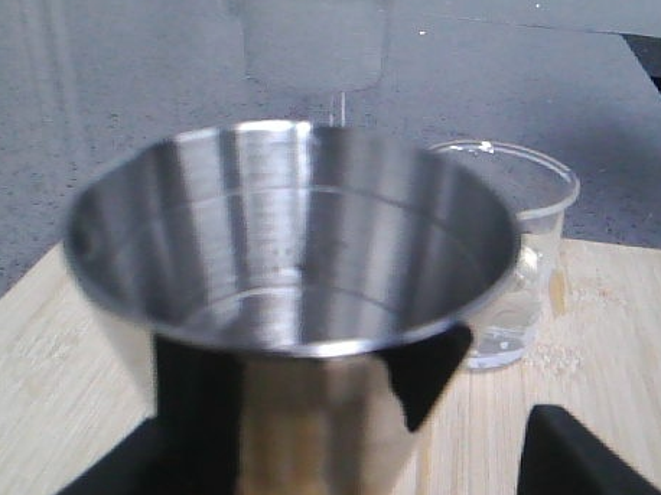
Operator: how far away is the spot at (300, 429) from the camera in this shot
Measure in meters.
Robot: About 0.064 m.
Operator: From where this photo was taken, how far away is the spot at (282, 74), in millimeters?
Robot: The camera is 529 mm from the spot at (282, 74).
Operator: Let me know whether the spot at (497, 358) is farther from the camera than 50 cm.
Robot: No.
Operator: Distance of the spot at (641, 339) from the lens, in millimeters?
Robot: Approximately 243 mm.
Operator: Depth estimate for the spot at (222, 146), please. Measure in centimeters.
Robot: That's 8.9 cm.
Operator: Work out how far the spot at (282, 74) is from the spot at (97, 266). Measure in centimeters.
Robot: Roughly 47.4 cm in a straight line.
